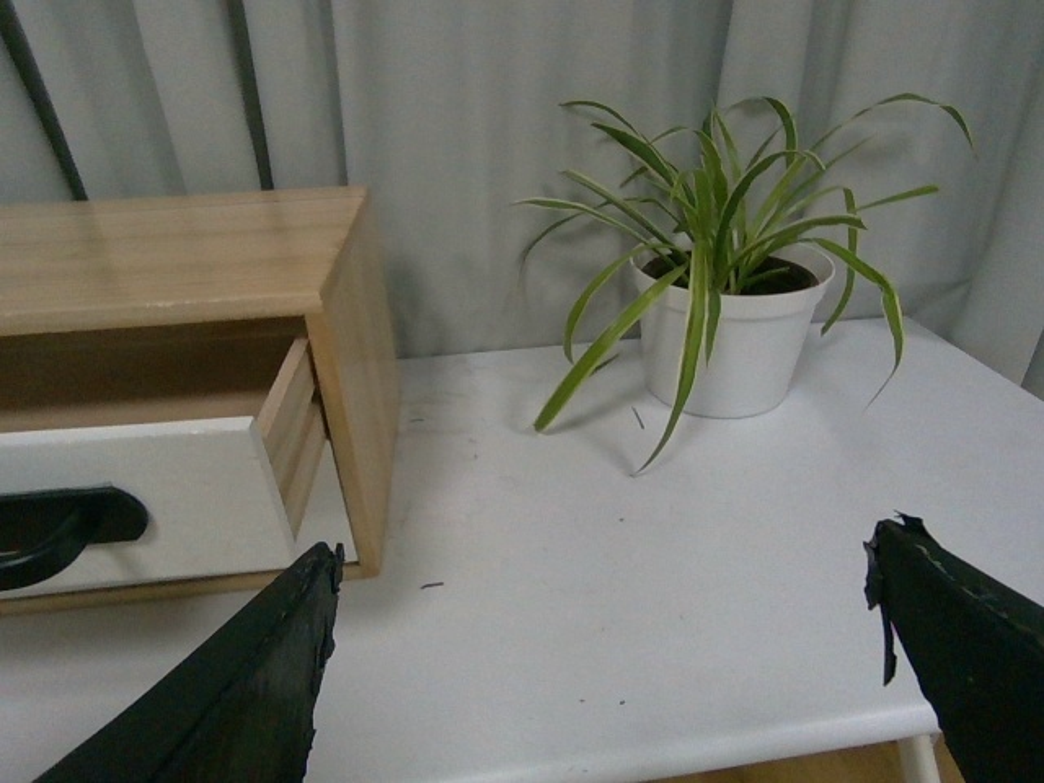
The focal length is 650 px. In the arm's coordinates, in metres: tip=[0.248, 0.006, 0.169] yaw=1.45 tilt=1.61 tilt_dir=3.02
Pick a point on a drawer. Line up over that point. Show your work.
Drawer: pixel (163, 498)
Where the gripper would land: below the picture
Offset right in the picture: about -0.165 m
Offset up in the picture: about 0.147 m
Picture right, in the arm's axes = (cos(yaw), sin(yaw)) = (cos(1.45), sin(1.45)) = (0.121, 0.993)
Picture up, in the arm's axes = (-sin(yaw), cos(yaw)) = (-0.993, 0.121)
Move = offset right * picture right + offset up * picture up = -0.165 * (0.121, 0.993) + 0.147 * (-0.993, 0.121) = (-0.166, -0.146) m
Target = tip + move = (0.248, 0.006) + (-0.166, -0.146) = (0.082, -0.140) m
Length of the move = sqrt((-0.166)^2 + (-0.146)^2) = 0.221 m
Lined up before moving (within 0.02 m)? 0.221 >= 0.02, so no
